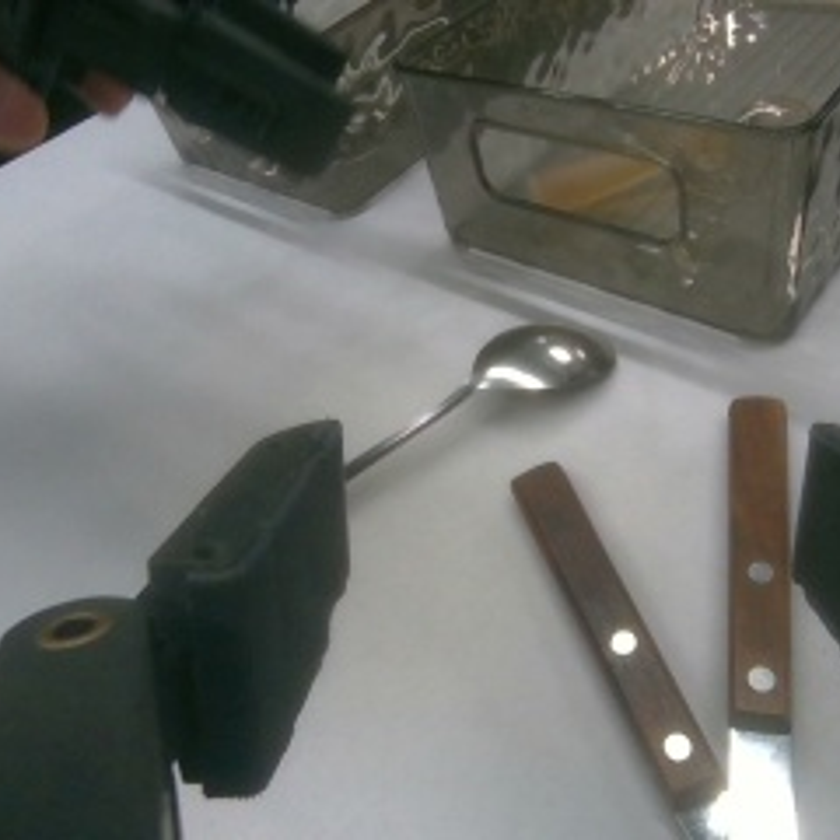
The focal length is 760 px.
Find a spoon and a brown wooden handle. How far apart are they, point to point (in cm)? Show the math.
Spoon: at (544, 358), depth ≈ 25.4 cm
Brown wooden handle: at (631, 656), depth ≈ 17.8 cm
Difference across the image ≈ 7.8 cm
Depth difference = 25.4 - 17.8 = 7.6 cm
Straight-line distance = √(difference across the image² + depth difference²) = √(7.8² + 7.6²) = 10.9 cm
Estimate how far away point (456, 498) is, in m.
0.232
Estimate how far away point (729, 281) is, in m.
0.238
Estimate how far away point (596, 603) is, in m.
0.189
